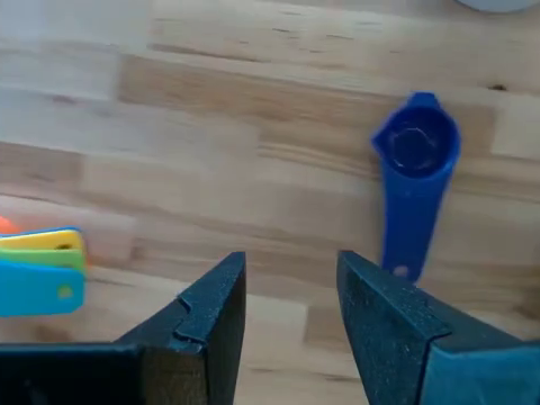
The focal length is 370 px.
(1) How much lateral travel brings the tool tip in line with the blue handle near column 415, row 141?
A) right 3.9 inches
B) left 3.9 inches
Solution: A)
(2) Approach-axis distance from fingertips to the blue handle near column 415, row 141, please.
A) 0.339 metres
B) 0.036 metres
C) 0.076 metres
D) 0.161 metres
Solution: D)
